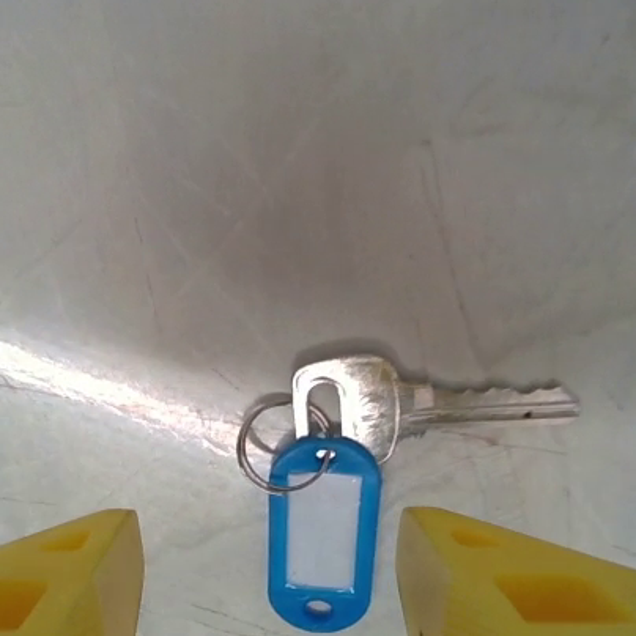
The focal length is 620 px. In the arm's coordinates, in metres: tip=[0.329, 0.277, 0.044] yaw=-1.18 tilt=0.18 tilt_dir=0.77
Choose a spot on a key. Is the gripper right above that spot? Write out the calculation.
Key: pixel (384, 408)
Going straight down, the gripper lands at: (276, 438)
Offset right in the image ~ 0.021 m
Offset up in the image ~ 0.007 m
Image right, in the arm's axes = (cos(yaw), sin(yaw)) = (cos(-1.18), sin(-1.18)) = (0.381, -0.925)
Image up, in the arm's axes = (-sin(yaw), cos(yaw)) = (0.925, 0.381)
Move = offset right * image right + offset up * image up = 0.021 * (0.381, -0.925) + 0.007 * (0.925, 0.381) = (0.014, -0.017) m
Target = tip + move = (0.329, 0.277) + (0.014, -0.017) = (0.343, 0.260) m
Length of the move = sqrt(0.014**2 + (-0.017)**2) = 0.022 m
Lined up (within 0.02 m)? 0.022 >= 0.02, so no
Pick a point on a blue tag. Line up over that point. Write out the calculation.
Blue tag: pixel (321, 525)
Going straight down, the gripper lands at: (276, 438)
Offset right in the image ~ 0.009 m
Offset up in the image ~ -0.020 m
Image right, in the arm's axes = (cos(yaw), sin(yaw)) = (cos(-1.18), sin(-1.18)) = (0.381, -0.925)
Image up, in the arm's axes = (-sin(yaw), cos(yaw)) = (0.925, 0.381)
Move = offset right * image right + offset up * image up = 0.009 * (0.381, -0.925) + (-0.020) * (0.925, 0.381) = (-0.015, -0.016) m
Target = tip + move = (0.329, 0.277) + (-0.015, -0.016) = (0.314, 0.261) m
Length of the move = sqrt((-0.015)**2 + (-0.016)**2) = 0.022 m
Lined up to begin with (within 0.02 m)? 0.022 >= 0.02, so no
